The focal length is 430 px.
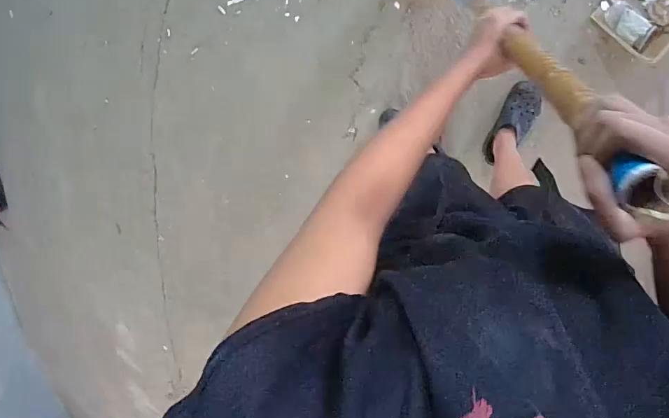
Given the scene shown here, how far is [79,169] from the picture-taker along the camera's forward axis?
1.706 m

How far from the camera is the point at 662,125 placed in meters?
0.189

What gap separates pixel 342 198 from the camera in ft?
1.149

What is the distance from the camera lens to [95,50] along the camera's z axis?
1465mm

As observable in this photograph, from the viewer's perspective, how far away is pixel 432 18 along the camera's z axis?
107.0 cm

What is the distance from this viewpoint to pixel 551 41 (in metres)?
0.972

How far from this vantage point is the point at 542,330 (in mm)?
206

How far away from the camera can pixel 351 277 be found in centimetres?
27.4

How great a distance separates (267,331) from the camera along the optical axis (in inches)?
7.18
